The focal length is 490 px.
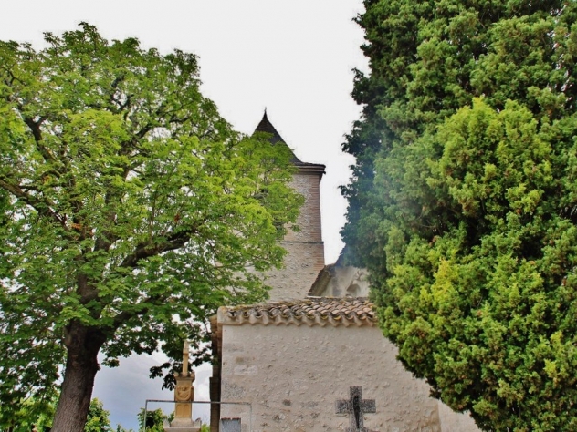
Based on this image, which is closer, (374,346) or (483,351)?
(483,351)

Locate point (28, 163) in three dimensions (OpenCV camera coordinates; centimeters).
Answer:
(-530, -107, 1011)

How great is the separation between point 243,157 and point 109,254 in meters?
3.61

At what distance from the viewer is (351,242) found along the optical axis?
7.23 m

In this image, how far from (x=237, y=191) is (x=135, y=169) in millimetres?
2578

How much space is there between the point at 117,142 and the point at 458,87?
22.4 feet

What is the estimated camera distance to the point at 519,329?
485 cm

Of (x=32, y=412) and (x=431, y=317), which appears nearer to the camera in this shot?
(x=431, y=317)

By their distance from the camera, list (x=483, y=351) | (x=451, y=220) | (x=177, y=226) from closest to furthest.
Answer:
(x=483, y=351) < (x=451, y=220) < (x=177, y=226)

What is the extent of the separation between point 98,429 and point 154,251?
1160 cm

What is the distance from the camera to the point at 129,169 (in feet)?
35.6

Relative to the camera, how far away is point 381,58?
761 centimetres

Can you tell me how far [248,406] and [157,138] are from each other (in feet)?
19.5

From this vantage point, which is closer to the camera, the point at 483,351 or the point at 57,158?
the point at 483,351

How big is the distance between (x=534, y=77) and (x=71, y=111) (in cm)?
815

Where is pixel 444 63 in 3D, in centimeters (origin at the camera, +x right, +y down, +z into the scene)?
(207, -203, 643)

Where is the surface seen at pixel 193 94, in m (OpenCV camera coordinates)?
(-2.23, -2.86, 11.52)

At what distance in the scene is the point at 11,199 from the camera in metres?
11.7

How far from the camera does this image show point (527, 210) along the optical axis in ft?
16.5

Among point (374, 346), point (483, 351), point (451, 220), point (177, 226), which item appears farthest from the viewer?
point (177, 226)

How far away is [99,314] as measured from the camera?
10.4 m

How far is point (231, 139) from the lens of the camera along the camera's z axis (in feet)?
39.7

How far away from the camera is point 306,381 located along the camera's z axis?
26.3ft
